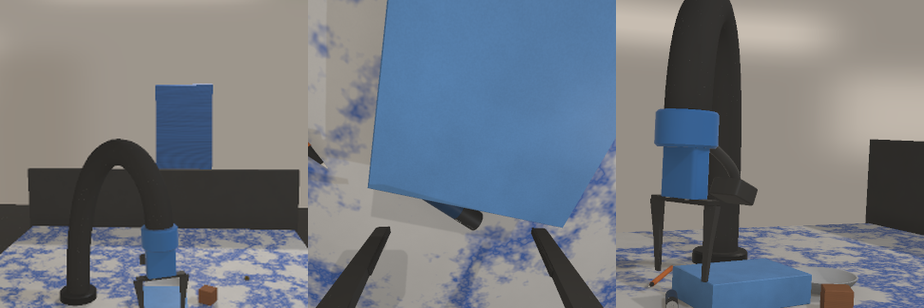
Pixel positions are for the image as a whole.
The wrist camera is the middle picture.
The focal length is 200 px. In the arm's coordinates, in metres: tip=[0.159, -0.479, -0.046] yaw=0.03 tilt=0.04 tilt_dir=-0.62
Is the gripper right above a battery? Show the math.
Battery: pixel (460, 214)
Where the gripper would land: (459, 191)
Error right in the image ≈ 0.001 m
Error up in the image ≈ -0.008 m
Image right, in the arm's axes = (cos(yaw), sin(yaw)) = (cos(0.03), sin(0.03)) = (1.000, 0.030)
Image up, in the arm's axes = (-sin(yaw), cos(yaw)) = (-0.030, 1.000)
Move = error right * image right + error up * image up = 0.001 * (1.000, 0.030) + (-0.008) * (-0.030, 1.000) = (0.001, -0.008) m
Goal = tip + move = (0.159, -0.479) + (0.001, -0.008) = (0.160, -0.487) m
Distance to move = sqrt(0.001^2 + (-0.008)^2) = 0.008 m
Lined up (within 0.02 m)? 0.008 < 0.02, so yes
